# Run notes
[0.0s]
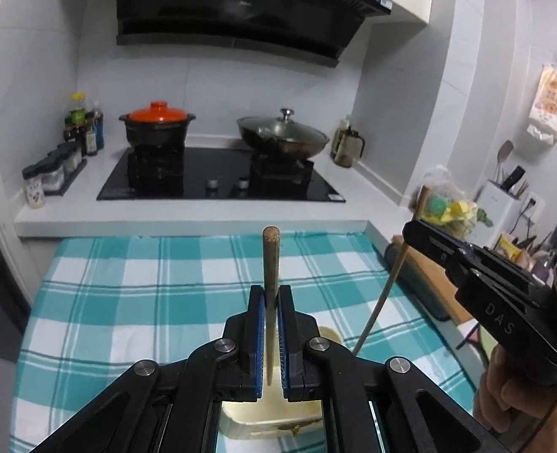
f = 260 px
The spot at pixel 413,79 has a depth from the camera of 77 centimetres.
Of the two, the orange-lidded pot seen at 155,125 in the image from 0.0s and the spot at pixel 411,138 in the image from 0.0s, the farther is the spot at pixel 411,138 in the image from 0.0s.
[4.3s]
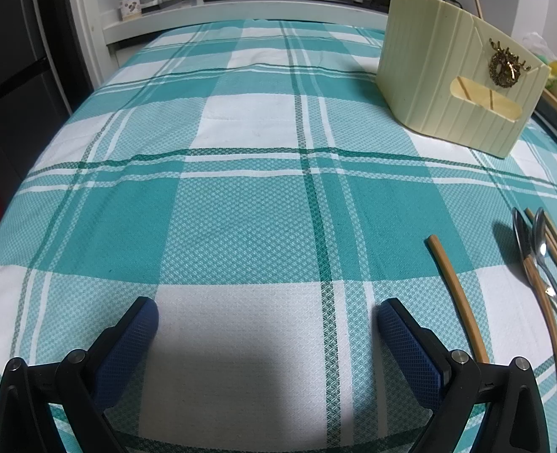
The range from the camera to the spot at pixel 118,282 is 11 centimetres.
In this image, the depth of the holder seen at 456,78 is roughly 16 centimetres.
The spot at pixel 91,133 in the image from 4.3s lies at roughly 19 centimetres from the camera.
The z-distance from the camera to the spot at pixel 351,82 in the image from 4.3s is 25 centimetres.
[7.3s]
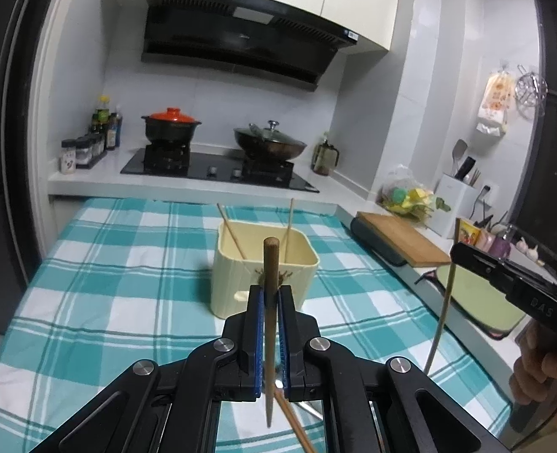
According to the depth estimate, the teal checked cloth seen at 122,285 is 40 centimetres from the camera.
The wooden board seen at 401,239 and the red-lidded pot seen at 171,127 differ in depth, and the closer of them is the wooden board.
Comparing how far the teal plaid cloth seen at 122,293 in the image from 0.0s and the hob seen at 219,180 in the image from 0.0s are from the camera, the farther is the hob.
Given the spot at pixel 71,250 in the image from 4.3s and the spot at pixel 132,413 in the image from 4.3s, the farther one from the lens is the spot at pixel 71,250 in the image from 4.3s.
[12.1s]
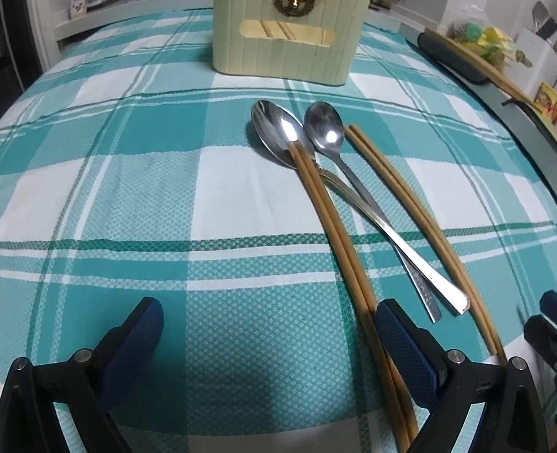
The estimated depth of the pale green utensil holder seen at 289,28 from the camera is 20 centimetres.
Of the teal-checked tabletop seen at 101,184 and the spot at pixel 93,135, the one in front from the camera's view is the teal-checked tabletop seen at 101,184.
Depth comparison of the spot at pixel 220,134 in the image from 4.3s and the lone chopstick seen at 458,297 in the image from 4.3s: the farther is the spot at pixel 220,134 in the image from 4.3s.
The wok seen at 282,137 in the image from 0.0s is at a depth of 75 centimetres.
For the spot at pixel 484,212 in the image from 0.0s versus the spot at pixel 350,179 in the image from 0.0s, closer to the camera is the spot at pixel 484,212 in the image from 0.0s.
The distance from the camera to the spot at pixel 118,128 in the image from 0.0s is 88 centimetres.
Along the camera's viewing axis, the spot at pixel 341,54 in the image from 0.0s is 98 centimetres out.
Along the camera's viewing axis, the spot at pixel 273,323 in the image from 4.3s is 11 centimetres out.
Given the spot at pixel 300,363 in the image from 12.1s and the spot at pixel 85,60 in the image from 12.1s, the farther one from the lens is the spot at pixel 85,60 in the image from 12.1s.
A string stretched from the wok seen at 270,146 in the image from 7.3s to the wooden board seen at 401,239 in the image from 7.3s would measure 58 centimetres.
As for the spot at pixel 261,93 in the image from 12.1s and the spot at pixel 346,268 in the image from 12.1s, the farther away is the spot at pixel 261,93 in the image from 12.1s.
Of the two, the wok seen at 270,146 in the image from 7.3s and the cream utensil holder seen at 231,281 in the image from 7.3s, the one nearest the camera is the cream utensil holder.
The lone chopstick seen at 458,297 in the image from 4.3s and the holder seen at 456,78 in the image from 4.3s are 18 centimetres apart.
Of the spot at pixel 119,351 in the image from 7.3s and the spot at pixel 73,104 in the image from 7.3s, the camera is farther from the spot at pixel 73,104 in the image from 7.3s.
